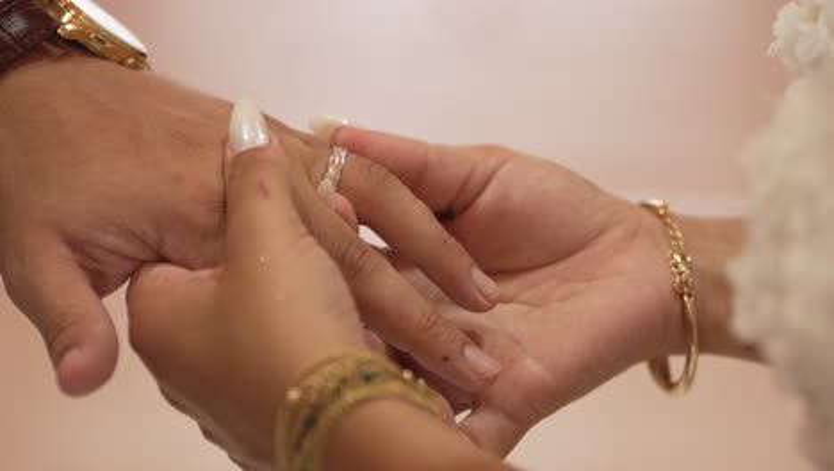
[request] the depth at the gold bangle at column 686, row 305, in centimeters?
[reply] I'd say 49.6 centimeters.
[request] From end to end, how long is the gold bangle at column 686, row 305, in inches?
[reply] I'd say 2.4 inches.
